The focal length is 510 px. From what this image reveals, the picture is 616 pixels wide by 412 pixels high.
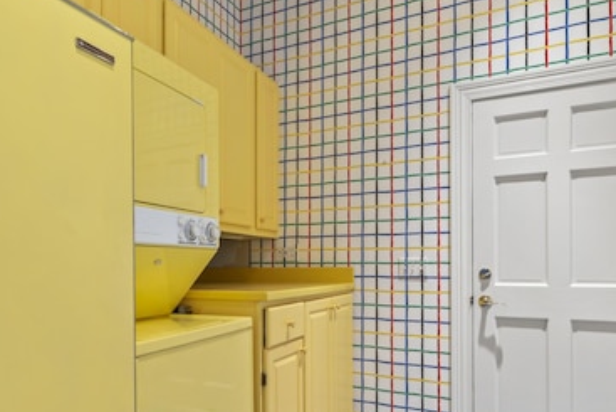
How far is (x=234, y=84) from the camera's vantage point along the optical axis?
268cm

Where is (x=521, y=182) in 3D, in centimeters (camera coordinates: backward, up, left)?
(-277, 10, -104)

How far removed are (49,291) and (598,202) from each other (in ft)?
8.19

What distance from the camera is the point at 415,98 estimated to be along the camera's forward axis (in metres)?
2.98

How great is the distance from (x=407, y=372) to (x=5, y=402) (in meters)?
2.33

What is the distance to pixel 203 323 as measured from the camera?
167 centimetres

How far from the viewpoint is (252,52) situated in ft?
11.1

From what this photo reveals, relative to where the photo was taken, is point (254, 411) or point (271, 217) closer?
point (254, 411)

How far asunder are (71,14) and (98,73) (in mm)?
135

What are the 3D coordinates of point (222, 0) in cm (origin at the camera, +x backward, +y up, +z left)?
(-326, 126, 55)

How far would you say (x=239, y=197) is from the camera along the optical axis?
104 inches

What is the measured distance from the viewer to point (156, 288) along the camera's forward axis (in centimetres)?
175

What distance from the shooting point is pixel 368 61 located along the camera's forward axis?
122 inches

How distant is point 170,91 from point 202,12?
4.91 ft

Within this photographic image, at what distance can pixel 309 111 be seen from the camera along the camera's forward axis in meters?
3.18

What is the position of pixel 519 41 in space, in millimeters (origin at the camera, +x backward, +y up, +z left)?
(-2833, 802, -1023)

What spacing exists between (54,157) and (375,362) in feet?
7.61

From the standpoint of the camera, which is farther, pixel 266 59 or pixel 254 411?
pixel 266 59

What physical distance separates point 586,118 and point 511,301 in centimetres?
93

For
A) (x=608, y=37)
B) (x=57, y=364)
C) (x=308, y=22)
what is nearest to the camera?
(x=57, y=364)

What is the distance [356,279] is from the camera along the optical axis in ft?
9.81

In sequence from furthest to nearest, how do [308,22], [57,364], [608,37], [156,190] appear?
1. [308,22]
2. [608,37]
3. [156,190]
4. [57,364]

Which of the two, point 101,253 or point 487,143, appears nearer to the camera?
point 101,253
